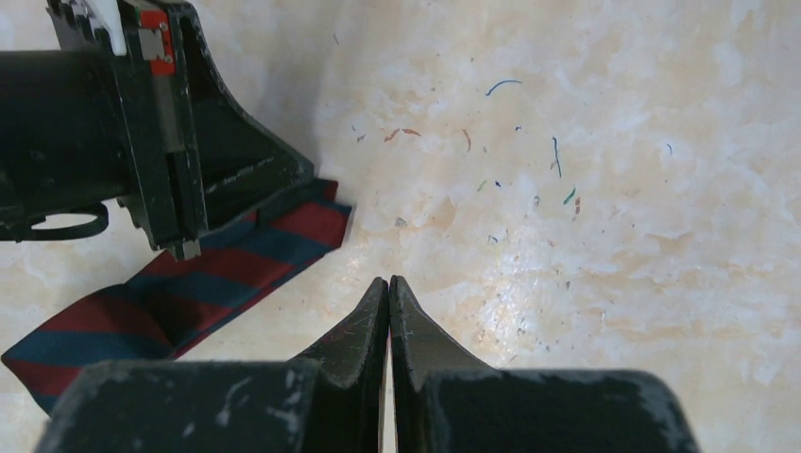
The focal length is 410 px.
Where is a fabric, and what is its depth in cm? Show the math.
Location: (145, 318)
Edge pixels: (26, 386), (345, 205)
Apparent size = √((345 − 26)² + (386 − 205)²) = 367 px
Actual size ≈ 21.2 cm
Distance from the camera = focal length × actual size / apparent size = 410 × 21.2 / 367 = 23.7 cm
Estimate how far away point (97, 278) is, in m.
0.28
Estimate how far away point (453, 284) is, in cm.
25.9
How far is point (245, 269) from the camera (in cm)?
26.1
